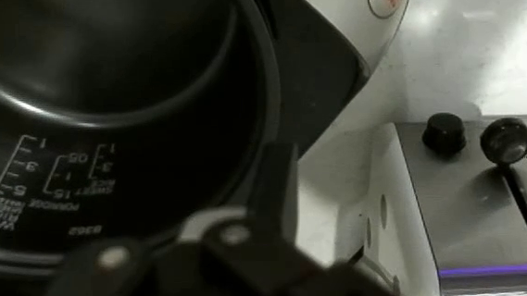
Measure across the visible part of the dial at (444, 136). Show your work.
Physical span: about 3.0 cm
Edges: (444, 113), (444, 158)
Apparent span = 158 - 113 = 45 px
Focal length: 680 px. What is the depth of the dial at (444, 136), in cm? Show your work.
Depth = focal length * physical span / apparent span = 680 * 3.0 / 45 = 45.3 cm
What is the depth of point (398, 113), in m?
0.50
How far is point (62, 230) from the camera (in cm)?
35.0
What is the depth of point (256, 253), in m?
0.11
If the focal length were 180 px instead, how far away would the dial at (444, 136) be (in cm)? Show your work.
Depth = focal length * physical span / apparent span = 180 * 3.0 / 45 = 12.0 cm
